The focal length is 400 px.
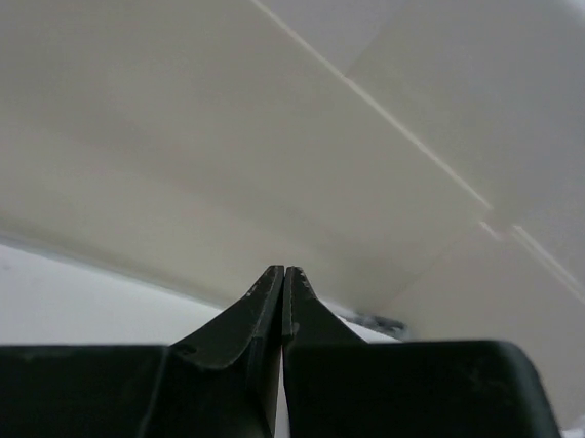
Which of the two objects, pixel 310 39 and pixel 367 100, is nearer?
pixel 310 39

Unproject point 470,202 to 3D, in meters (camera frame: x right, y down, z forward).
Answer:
(0.389, -0.036, 0.869)

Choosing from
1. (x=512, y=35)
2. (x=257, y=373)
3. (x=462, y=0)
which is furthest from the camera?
(x=512, y=35)

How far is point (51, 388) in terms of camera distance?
0.031m

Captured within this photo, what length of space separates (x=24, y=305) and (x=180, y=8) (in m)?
0.480

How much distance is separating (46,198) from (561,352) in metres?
0.971

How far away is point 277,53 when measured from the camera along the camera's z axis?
0.581 metres

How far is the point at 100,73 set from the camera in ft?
1.806

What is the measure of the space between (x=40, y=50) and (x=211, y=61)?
0.712 feet

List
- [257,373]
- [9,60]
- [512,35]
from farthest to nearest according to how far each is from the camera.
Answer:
[512,35] → [9,60] → [257,373]

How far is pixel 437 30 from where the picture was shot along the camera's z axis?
2.005ft

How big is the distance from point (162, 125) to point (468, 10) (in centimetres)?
49.1

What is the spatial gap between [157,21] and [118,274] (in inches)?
18.02

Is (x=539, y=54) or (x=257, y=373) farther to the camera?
(x=539, y=54)

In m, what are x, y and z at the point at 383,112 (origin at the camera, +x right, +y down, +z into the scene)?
(0.154, -0.181, 0.683)

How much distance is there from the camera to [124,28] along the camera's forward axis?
1.713 feet

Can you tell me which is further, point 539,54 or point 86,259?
point 86,259

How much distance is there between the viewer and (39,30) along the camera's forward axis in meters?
0.505

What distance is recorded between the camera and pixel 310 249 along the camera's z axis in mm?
872

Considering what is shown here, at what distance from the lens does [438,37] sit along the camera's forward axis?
0.618 metres

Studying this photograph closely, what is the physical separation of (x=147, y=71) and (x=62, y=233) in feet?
1.117

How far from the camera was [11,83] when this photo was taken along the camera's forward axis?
0.537 metres

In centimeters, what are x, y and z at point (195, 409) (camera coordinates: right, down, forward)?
(-1.0, 2.0, 4.1)
